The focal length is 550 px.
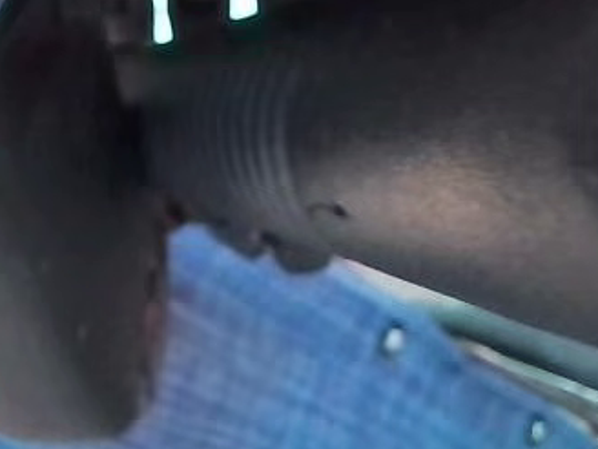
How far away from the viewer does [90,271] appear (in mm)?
74

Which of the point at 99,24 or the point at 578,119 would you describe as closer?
the point at 578,119

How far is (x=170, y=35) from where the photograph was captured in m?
0.08

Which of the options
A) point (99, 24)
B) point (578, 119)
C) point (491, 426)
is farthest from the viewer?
point (491, 426)

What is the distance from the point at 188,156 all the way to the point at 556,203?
4.5 cm

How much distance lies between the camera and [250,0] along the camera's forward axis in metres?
0.07

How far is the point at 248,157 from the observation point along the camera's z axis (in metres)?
0.07

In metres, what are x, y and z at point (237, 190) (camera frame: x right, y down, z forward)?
(-0.008, -0.004, 0.071)

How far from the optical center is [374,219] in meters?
0.06

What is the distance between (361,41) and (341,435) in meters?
0.23

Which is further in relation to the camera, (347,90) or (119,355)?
(119,355)

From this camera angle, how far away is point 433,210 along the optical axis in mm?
56

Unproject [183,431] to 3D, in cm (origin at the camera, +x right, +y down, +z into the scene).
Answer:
(-4.6, 8.0, 21.8)

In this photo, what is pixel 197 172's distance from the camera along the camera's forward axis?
74 millimetres

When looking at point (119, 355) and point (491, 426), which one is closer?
point (119, 355)

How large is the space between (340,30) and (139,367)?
0.208 ft

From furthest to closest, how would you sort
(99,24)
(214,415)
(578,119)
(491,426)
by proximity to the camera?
1. (491,426)
2. (214,415)
3. (99,24)
4. (578,119)

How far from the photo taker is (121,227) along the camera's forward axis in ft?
0.26

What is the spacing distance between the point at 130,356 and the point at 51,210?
0.03 meters

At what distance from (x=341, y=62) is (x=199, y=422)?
19.4 cm

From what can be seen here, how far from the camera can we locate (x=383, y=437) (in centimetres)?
27.7

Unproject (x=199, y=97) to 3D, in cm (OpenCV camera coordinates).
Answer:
(-1.3, -1.7, 7.1)

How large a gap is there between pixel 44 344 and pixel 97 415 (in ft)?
0.07
